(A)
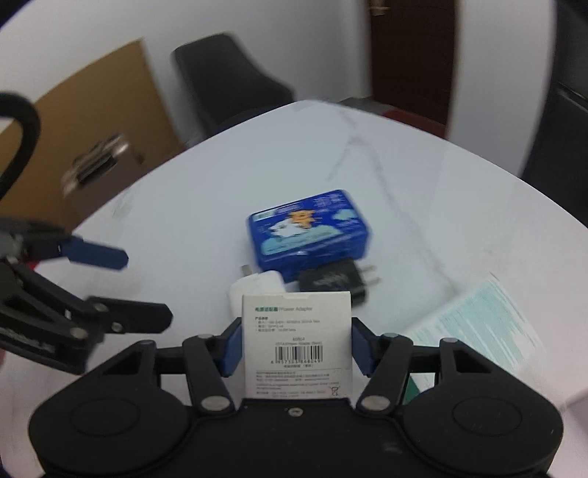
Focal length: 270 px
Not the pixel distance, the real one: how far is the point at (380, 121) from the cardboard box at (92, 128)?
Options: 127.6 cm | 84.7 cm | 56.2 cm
127.6 cm
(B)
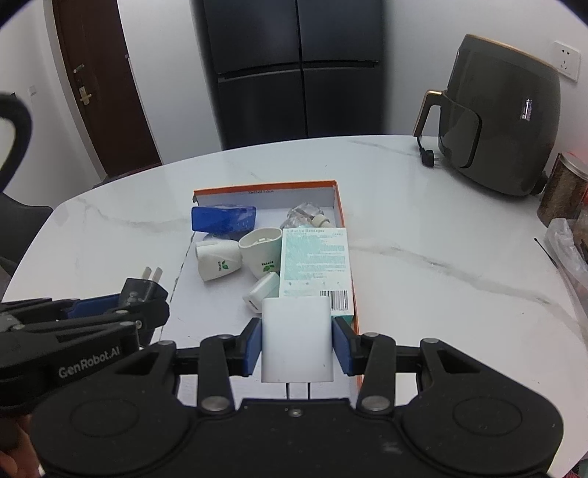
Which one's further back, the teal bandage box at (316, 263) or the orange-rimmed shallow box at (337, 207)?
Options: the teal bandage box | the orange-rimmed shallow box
the orange-rimmed shallow box
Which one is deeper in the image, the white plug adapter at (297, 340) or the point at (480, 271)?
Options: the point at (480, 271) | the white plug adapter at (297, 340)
the point at (480, 271)
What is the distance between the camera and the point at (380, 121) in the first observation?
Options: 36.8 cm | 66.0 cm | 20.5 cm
36.8 cm
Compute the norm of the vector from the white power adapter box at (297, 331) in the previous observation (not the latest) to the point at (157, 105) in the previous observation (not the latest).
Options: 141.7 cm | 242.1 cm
141.7 cm
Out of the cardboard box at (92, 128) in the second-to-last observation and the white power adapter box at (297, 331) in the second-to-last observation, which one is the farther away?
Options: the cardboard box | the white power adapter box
the cardboard box
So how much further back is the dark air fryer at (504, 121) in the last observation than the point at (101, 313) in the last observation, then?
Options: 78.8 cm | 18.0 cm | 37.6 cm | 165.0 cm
18.0 cm
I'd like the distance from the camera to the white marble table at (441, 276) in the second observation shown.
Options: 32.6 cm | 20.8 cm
32.6 cm
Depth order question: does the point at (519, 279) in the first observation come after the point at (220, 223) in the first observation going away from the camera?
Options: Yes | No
No
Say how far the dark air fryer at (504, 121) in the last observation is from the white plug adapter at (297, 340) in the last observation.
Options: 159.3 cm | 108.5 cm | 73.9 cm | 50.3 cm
50.3 cm
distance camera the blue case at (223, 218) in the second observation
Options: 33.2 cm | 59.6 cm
33.2 cm
